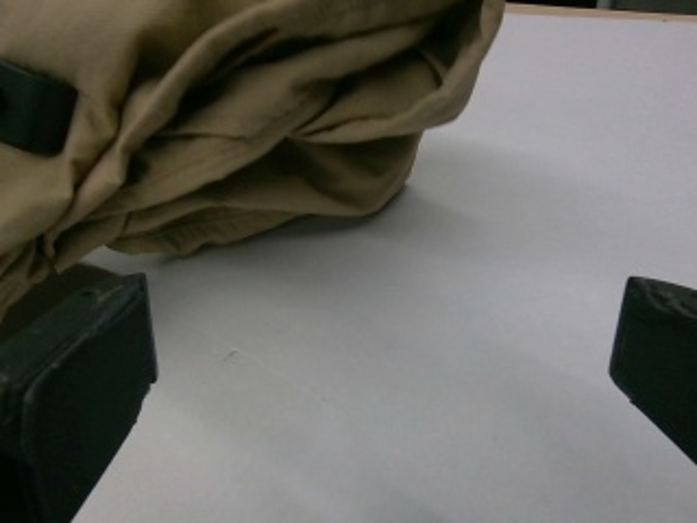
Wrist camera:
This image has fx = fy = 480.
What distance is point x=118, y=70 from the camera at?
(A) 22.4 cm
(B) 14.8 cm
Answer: (B) 14.8 cm
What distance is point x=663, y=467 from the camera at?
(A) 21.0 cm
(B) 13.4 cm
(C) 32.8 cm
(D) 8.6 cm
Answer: (B) 13.4 cm
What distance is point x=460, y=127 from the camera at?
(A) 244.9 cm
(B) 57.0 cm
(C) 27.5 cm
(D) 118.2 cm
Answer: (C) 27.5 cm
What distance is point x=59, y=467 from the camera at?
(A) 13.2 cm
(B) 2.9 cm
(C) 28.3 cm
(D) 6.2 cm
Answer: (D) 6.2 cm
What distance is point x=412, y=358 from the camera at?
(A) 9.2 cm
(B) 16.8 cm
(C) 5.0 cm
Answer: (B) 16.8 cm
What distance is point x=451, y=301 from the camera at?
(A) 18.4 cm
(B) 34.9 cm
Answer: (A) 18.4 cm
